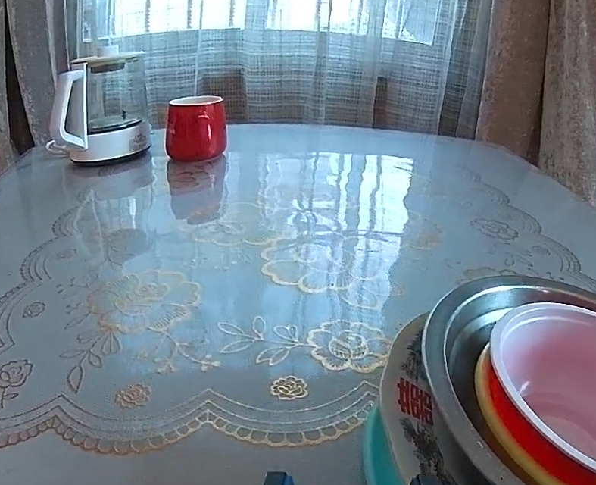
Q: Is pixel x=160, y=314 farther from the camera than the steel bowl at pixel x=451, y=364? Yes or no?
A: Yes
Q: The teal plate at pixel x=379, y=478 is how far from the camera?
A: About 0.187 meters
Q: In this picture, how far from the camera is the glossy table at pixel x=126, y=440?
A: About 0.219 meters
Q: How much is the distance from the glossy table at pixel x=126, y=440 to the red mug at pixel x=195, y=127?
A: About 0.491 meters
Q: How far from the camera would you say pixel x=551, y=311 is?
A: About 0.204 meters
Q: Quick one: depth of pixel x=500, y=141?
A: About 1.068 meters
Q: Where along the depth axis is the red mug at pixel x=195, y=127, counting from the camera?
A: About 0.631 meters
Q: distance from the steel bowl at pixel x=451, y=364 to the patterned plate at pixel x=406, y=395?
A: About 0.026 meters
